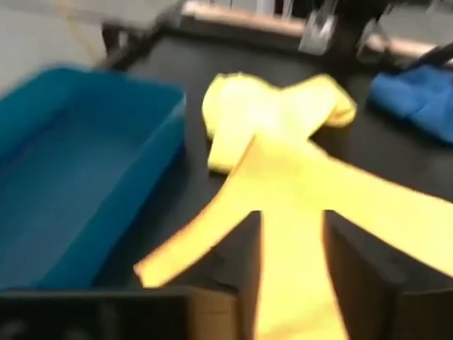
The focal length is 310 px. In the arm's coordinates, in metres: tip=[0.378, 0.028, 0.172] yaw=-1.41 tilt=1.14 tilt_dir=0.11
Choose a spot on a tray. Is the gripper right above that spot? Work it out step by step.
Tray: at (71, 145)
Going straight down, the gripper lands: below the picture
Offset right in the picture: about -0.234 m
Offset up in the picture: about 0.224 m
Picture right, in the arm's axes = (cos(yaw), sin(yaw)) = (cos(-1.41), sin(-1.41)) = (0.160, -0.987)
Picture up, in the arm's axes = (-sin(yaw), cos(yaw)) = (0.987, 0.160)
Move = offset right * picture right + offset up * picture up = -0.234 * (0.160, -0.987) + 0.224 * (0.987, 0.160) = (0.184, 0.267) m
Target = tip + move = (0.378, 0.028) + (0.184, 0.267) = (0.562, 0.295) m
Length of the move = sqrt(0.184^2 + 0.267^2) = 0.324 m
Lined up (within 0.02 m)? 0.324 >= 0.02, so no
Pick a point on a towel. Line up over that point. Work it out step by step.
Towel: at (417, 94)
Going straight down, the gripper lands: below the picture
Offset right in the picture: about 0.235 m
Offset up in the picture: about 0.352 m
Picture right, in the arm's axes = (cos(yaw), sin(yaw)) = (cos(-1.41), sin(-1.41)) = (0.160, -0.987)
Picture up, in the arm's axes = (-sin(yaw), cos(yaw)) = (0.987, 0.160)
Move = offset right * picture right + offset up * picture up = 0.235 * (0.160, -0.987) + 0.352 * (0.987, 0.160) = (0.385, -0.176) m
Target = tip + move = (0.378, 0.028) + (0.385, -0.176) = (0.763, -0.148) m
Length of the move = sqrt(0.385^2 + (-0.176)^2) = 0.423 m
Already lined up (within 0.02 m)? 0.423 >= 0.02, so no
